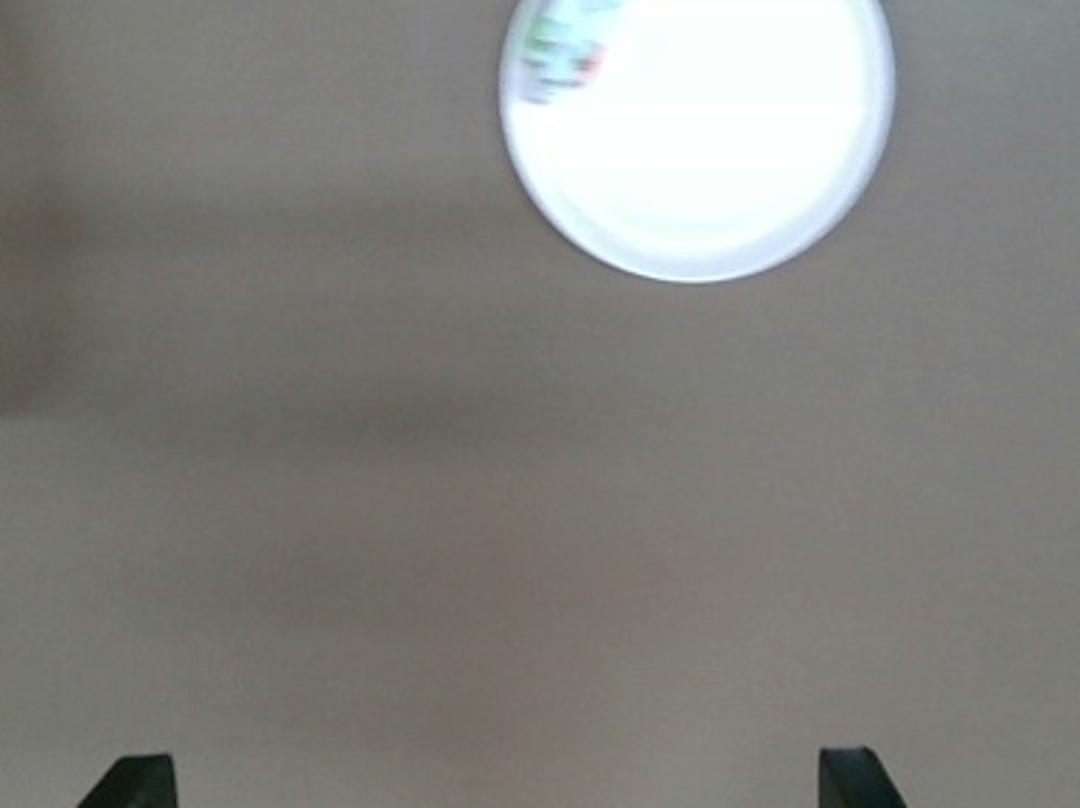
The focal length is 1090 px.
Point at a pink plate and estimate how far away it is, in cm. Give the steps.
Location: (697, 85)
Endpoints: (500, 86), (893, 86)
Apparent size = 893 - 500 = 393 px
Real size ≈ 19.0 cm
Depth = focal length · real size / apparent size = 1090 · 19.0 / 393 = 52.7 cm
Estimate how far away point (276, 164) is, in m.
0.555
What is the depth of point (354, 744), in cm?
64.4
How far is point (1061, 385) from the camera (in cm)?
57.1
